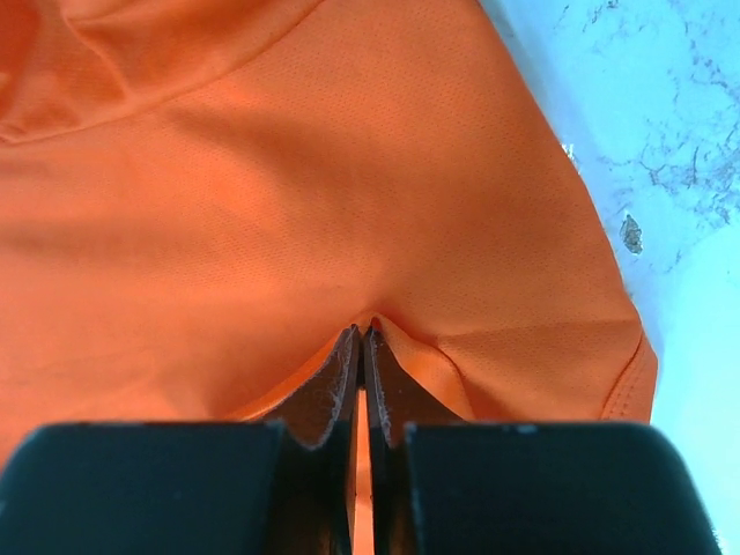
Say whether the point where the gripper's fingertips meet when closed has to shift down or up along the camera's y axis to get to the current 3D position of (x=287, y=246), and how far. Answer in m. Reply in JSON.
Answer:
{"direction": "up", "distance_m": 0.032}

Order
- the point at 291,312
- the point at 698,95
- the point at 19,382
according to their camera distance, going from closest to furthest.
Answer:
the point at 698,95
the point at 291,312
the point at 19,382

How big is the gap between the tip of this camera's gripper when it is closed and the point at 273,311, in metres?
0.05

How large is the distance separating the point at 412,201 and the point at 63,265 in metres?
0.16

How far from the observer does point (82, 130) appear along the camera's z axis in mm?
167

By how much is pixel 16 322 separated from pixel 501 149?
0.25m

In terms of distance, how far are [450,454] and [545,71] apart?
0.12 meters

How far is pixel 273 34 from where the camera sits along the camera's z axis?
0.438ft

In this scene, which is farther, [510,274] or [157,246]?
[157,246]

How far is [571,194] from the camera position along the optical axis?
0.14 metres

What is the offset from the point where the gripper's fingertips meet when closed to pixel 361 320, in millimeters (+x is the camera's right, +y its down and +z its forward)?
(0, -5, 20)

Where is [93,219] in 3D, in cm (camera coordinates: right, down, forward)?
(-11.5, -2.5, 18.8)

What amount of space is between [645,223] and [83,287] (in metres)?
0.23

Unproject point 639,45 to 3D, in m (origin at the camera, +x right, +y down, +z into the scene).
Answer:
(0.073, -0.062, 0.120)

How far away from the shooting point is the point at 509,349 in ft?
0.52

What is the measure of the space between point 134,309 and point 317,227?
0.343 ft

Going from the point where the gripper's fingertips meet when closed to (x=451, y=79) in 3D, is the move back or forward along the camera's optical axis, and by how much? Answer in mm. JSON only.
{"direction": "back", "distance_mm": 20}

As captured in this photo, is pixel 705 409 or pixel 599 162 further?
pixel 705 409

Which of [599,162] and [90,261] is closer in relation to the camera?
[599,162]

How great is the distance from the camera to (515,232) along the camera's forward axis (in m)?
0.14

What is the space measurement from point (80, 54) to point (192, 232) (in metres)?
0.07

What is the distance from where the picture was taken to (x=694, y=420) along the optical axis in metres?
0.16

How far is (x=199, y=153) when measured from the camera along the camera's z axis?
0.16 meters

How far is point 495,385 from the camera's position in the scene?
6.40 inches

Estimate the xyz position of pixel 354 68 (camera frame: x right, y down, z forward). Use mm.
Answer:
(-4, -63, 134)

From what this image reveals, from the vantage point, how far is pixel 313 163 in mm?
150

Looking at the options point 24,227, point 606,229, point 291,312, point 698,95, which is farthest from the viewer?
point 24,227
